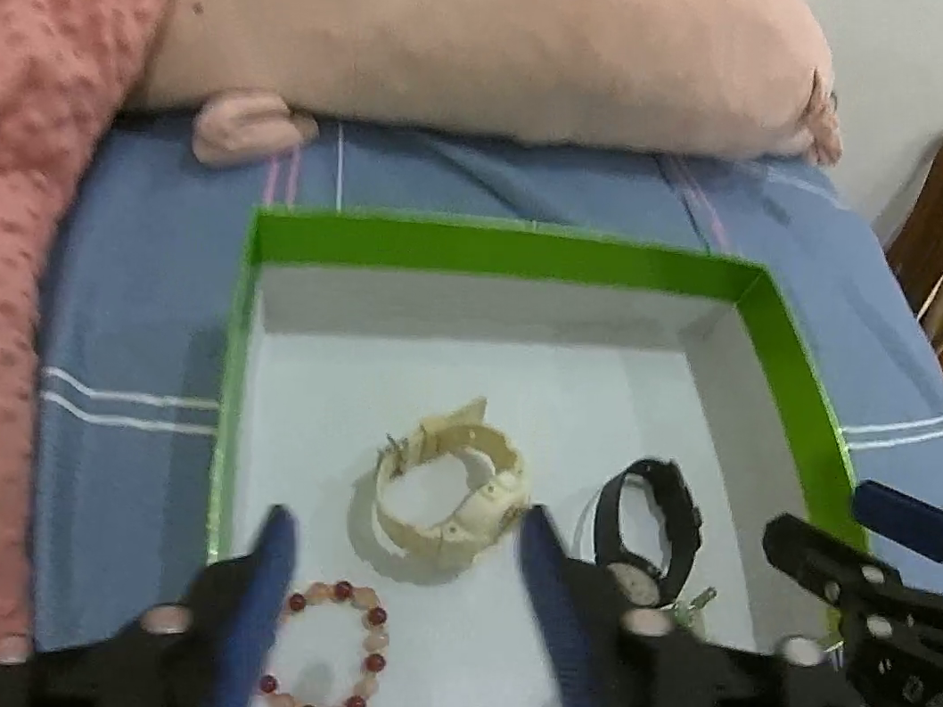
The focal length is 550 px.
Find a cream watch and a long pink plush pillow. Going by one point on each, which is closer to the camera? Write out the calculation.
Cream watch: pixel (480, 520), depth: about 19.7 cm
Long pink plush pillow: pixel (520, 1), depth: about 29.4 cm
Depths: 19.7 < 29.4
Answer: cream watch
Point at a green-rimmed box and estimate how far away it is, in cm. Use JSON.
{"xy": [604, 351], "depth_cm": 29.7}
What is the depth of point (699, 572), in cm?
23.7
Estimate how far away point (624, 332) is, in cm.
30.0
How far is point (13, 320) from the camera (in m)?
0.208
